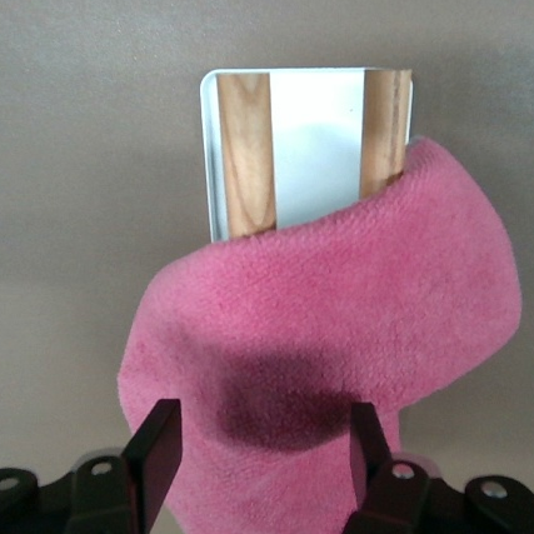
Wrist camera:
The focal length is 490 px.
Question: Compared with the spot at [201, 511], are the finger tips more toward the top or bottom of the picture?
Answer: The finger tips are nearer the top of the picture than the spot at [201, 511].

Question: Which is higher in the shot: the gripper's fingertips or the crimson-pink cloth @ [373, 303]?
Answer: The crimson-pink cloth @ [373, 303] is higher in the shot.

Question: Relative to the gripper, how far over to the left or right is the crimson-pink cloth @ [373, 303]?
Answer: Something like 35 mm right.

